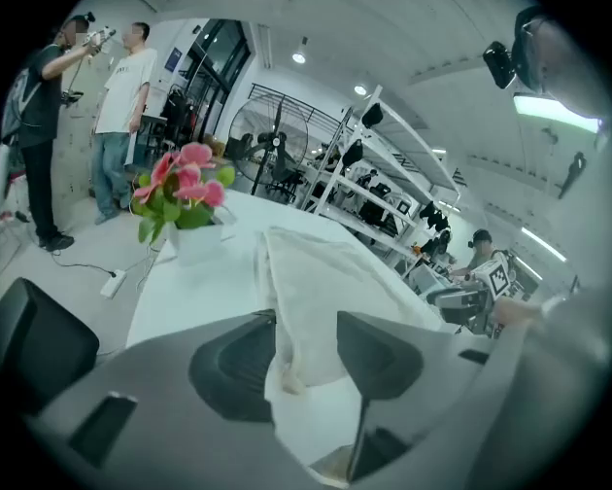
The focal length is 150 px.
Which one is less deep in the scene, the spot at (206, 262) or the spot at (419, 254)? spot at (206, 262)
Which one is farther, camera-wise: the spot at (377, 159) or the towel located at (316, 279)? spot at (377, 159)
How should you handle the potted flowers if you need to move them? Grip the pot gently and keep it upright, without squeezing the petals or leaves.
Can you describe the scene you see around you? I'm in a bright indoor workspace, with my gripper jaws over a white table that holds a folded pale cloth and a small pot of pink flowers. Beyond the table are a large black fan and white metal shelving with dark items on it. Several people are around the room, including two standing at the left.
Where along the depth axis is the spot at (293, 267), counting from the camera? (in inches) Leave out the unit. 11.6
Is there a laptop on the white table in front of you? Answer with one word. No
